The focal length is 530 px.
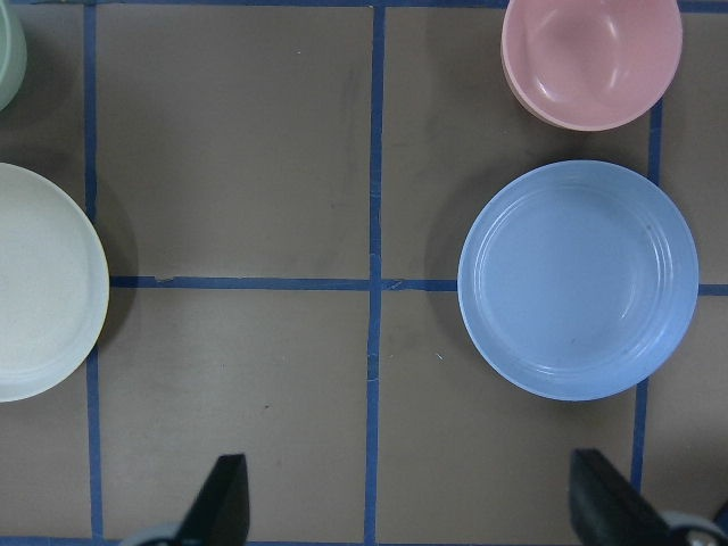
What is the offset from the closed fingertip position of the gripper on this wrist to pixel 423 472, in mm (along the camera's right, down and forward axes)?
(40, 121, 314)

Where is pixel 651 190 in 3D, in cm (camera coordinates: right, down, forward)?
(23.3, -6.8, 43.3)

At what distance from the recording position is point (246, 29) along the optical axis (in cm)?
44.7

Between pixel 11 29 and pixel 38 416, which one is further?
pixel 38 416

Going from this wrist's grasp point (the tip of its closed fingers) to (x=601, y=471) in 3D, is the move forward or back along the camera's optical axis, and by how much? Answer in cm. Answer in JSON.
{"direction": "back", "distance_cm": 3.0}

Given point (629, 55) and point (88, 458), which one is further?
point (88, 458)

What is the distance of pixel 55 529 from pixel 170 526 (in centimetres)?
10.6

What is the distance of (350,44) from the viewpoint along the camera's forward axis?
44.8 cm

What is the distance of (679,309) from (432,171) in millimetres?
239

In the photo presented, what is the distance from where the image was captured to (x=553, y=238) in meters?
0.457

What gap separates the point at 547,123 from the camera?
1.348 feet

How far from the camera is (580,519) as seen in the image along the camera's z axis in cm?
14.0

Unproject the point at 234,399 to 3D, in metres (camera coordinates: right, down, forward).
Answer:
(-0.116, 0.112, 0.469)

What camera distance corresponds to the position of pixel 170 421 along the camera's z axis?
1.542ft

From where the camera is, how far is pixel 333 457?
473 millimetres

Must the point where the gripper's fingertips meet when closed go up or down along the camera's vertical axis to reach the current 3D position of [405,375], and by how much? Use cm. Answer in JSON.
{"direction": "down", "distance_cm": 3.3}

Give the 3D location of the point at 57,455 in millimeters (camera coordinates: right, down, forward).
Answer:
(-277, 164, 472)

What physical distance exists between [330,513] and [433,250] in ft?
0.832

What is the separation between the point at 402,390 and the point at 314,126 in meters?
0.242

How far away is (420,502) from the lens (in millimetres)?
475

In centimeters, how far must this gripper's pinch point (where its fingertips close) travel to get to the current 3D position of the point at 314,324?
31.0

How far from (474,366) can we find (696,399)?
20.1 cm

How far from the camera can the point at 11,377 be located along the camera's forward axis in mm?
452

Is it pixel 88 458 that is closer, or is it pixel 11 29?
pixel 11 29

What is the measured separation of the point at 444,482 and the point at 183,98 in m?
0.406
